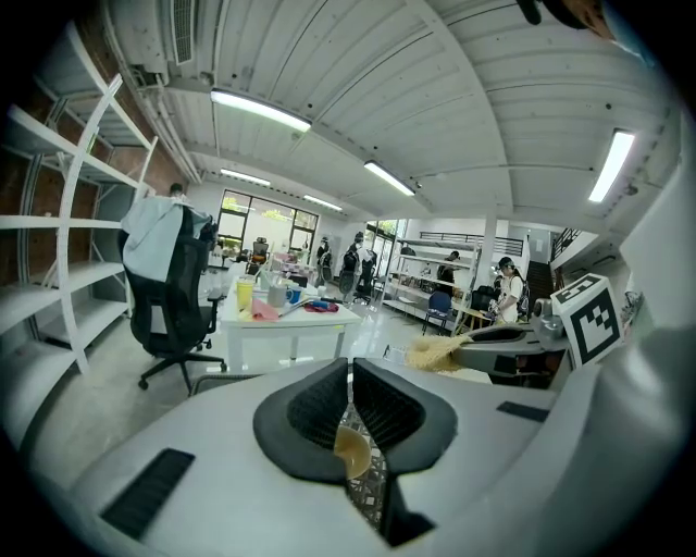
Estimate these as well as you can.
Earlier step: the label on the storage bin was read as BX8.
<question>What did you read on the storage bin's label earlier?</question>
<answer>The storage bin's label read BX8.</answer>
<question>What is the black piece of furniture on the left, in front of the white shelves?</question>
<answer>An office chair</answer>
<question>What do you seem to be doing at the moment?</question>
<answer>Gripping a small object</answer>
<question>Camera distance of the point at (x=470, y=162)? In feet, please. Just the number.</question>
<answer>5.9</answer>
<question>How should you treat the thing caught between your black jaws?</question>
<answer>Hold it gently but securely</answer>
